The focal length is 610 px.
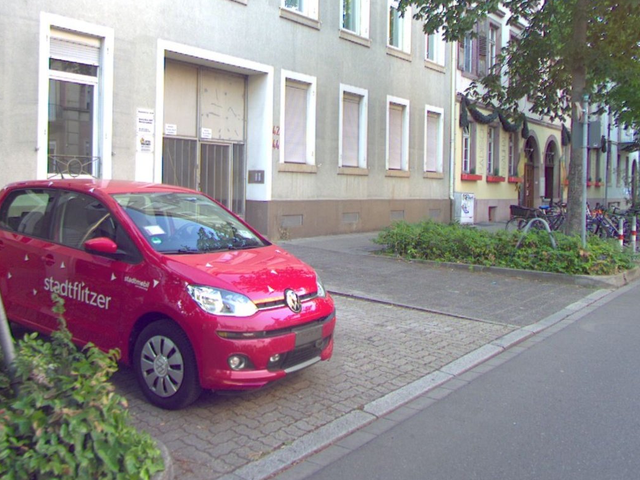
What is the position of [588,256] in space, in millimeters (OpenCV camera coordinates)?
(4297, 219, 10955)

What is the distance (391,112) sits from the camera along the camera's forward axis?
1824cm

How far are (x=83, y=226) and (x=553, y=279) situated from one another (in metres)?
8.05

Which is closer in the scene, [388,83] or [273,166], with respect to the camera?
[273,166]

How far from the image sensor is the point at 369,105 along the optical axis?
1715 cm

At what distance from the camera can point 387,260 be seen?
11.8m

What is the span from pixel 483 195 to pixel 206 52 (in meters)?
15.1

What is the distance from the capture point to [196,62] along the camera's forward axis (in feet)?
40.9

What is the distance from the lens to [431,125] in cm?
2084

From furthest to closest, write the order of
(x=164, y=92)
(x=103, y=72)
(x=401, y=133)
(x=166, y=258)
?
(x=401, y=133) > (x=164, y=92) > (x=103, y=72) > (x=166, y=258)

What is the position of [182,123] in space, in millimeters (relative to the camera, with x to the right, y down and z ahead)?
(-2833, -2304, 12301)

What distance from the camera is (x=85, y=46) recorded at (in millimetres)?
9720

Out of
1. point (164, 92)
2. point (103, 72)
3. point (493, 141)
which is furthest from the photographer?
point (493, 141)

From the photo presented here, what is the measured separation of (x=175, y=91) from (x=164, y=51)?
3.91ft

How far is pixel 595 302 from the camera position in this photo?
9071mm

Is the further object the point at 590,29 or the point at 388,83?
the point at 388,83

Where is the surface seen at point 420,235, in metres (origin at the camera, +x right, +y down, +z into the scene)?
(1.91, -0.10, 12.49)

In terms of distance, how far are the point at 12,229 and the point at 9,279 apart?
43 cm

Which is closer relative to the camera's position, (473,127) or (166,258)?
(166,258)

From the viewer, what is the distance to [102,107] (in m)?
10.0

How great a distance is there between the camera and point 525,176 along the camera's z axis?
27.6 meters

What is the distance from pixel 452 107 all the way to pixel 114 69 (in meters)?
14.2

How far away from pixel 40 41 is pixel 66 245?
5.68 metres
